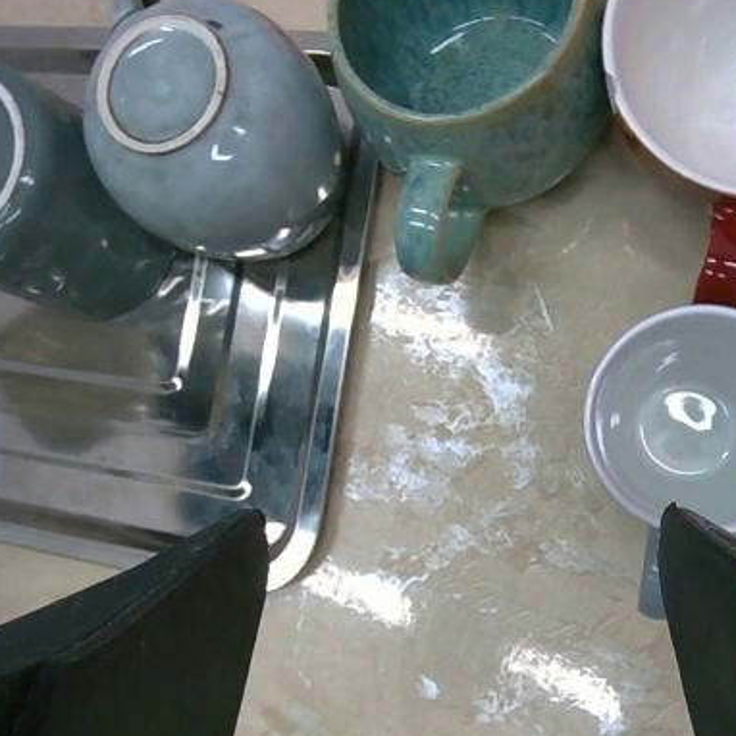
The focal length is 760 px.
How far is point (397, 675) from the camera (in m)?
0.330
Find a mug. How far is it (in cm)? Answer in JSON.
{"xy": [467, 64], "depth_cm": 32.9}
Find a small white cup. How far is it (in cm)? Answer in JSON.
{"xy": [704, 401], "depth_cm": 27.8}
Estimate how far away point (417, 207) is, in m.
0.266
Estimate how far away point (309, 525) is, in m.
0.342
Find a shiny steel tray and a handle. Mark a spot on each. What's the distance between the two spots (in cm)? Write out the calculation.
Shiny steel tray: at (4, 420), depth ≈ 38.3 cm
Handle: at (438, 230), depth ≈ 26.7 cm
Gap across the image ≈ 23.5 cm
Depth gap = 38.3 − 26.7 = 11.6 cm
Distance = √(gap across the image² + depth gap²) = √(23.5² + 11.6²) = 26.2 cm
